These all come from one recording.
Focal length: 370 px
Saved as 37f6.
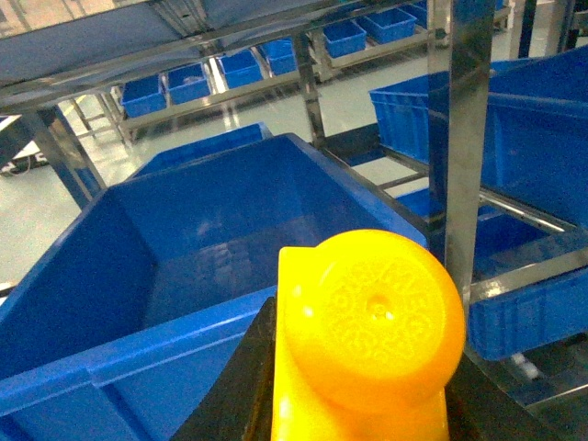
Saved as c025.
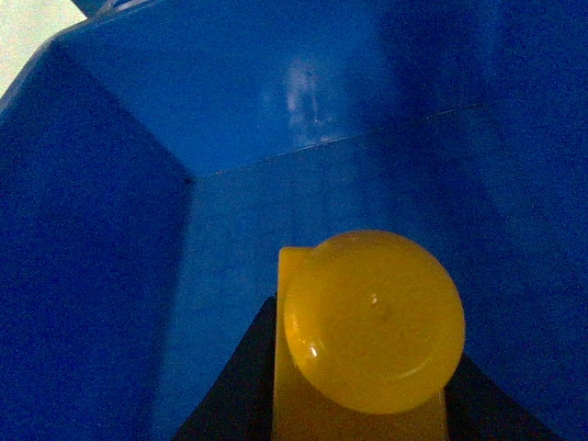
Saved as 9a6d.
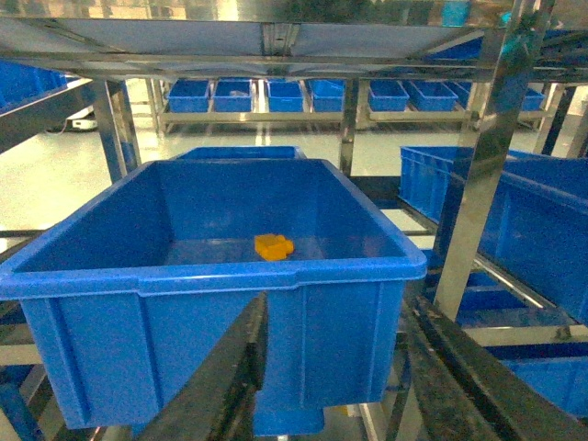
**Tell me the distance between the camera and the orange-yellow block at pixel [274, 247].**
67.7 cm

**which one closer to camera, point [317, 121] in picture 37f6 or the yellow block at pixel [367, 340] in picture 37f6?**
the yellow block at pixel [367, 340] in picture 37f6

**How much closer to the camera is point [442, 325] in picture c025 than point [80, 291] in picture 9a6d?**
21.6 cm

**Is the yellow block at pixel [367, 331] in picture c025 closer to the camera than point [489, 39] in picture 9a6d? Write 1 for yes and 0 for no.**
1

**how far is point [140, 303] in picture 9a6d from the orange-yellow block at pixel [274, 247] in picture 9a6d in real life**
39.7 cm

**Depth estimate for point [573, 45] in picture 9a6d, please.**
49.0 cm

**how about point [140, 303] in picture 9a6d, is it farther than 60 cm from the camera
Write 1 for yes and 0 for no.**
0

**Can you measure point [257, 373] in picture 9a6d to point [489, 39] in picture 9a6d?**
38.3 cm

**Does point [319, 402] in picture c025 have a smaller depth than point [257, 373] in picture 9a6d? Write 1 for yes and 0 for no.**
1

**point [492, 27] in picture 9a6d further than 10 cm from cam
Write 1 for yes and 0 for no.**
1

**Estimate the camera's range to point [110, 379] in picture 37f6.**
22.8 cm

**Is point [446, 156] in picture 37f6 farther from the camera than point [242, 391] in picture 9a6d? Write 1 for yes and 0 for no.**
1

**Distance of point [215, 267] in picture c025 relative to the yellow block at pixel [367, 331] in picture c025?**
27.4 cm

